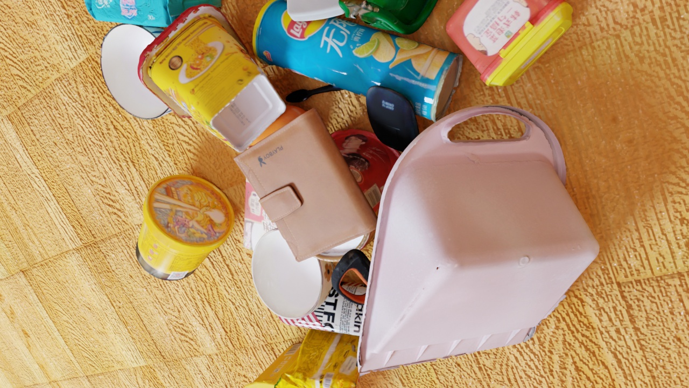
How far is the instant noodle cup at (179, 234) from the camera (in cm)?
68.7
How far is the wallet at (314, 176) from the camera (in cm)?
49.5
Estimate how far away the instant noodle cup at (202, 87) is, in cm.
54.2
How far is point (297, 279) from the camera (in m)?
0.594
